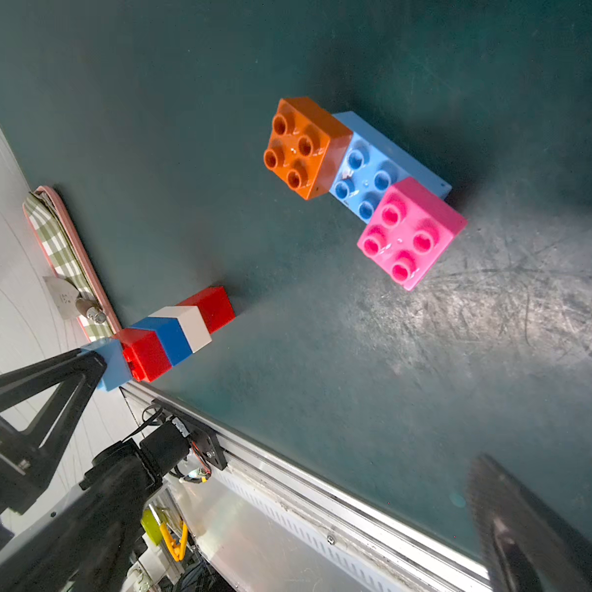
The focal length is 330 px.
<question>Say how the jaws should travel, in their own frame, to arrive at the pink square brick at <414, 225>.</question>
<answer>right: 4.8 centimeters / up: 5.0 centimeters / forward: 7.0 centimeters</answer>
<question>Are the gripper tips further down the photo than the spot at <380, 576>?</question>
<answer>no</answer>
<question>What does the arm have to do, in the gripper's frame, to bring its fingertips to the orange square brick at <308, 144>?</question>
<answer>right: 0.5 centimeters / up: 7.6 centimeters / forward: 10.2 centimeters</answer>
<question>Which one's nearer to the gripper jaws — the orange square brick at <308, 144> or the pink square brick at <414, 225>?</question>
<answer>the pink square brick</answer>
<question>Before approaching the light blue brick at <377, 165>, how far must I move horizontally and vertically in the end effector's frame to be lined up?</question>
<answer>right: 3.8 centimeters / up: 6.8 centimeters</answer>
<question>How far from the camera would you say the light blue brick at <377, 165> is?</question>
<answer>approximately 15.6 centimeters</answer>
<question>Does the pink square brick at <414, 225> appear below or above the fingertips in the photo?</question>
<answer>above</answer>
